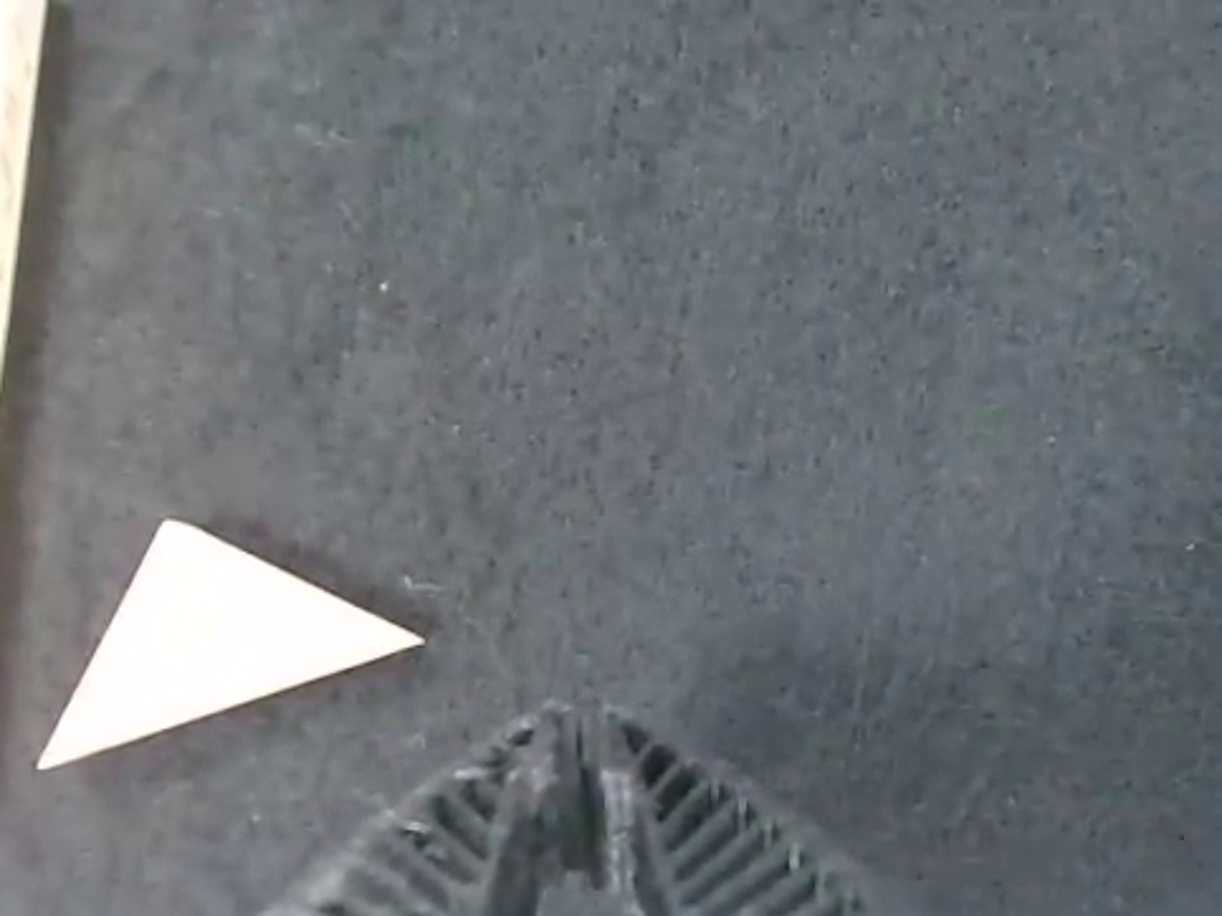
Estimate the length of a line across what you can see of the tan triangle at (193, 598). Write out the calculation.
True span ≈ 2.5 cm
Opposite edges: (167, 519), (230, 706)
Span in the image = √((230 - 167)² + (706 - 519)²) = 197 px
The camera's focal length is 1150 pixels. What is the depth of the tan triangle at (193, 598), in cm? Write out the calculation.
Distance = focal length × true span / span in the image = 1150 × 2.5 / 197 = 14.6 cm
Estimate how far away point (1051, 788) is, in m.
0.17
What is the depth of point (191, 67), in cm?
16.0
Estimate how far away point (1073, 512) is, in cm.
16.7
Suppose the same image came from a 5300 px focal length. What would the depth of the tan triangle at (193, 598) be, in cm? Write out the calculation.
Distance = focal length × true span / span in the image = 5300 × 2.5 / 197 = 67.3 cm
